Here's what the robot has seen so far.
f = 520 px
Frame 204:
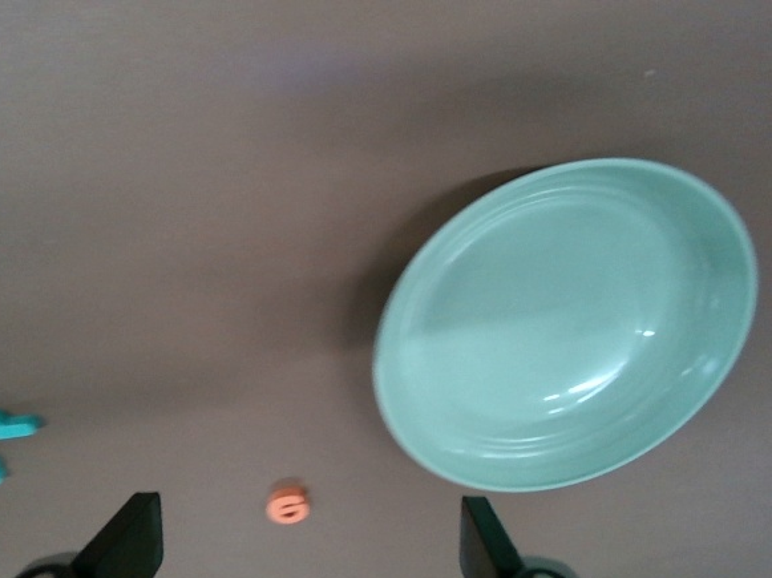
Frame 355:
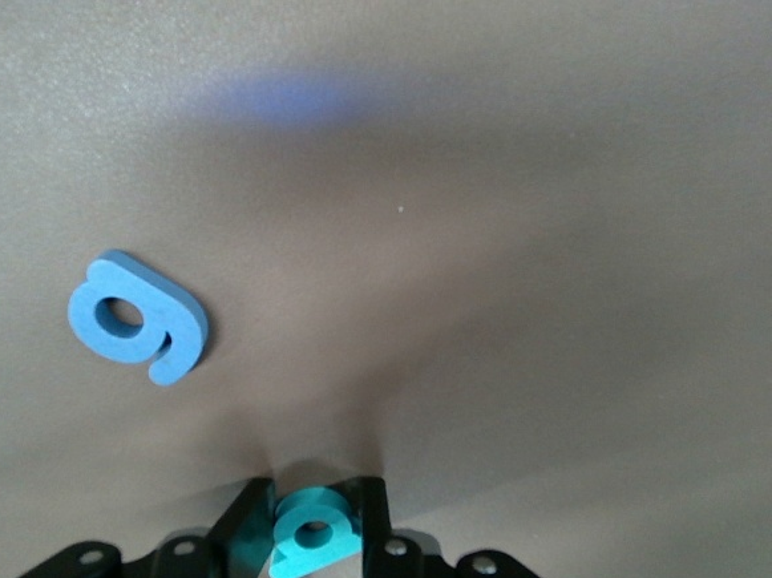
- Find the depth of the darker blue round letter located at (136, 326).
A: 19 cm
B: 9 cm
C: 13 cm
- C
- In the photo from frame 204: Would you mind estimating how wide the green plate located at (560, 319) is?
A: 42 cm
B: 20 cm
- B
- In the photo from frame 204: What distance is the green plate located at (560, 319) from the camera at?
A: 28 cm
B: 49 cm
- A
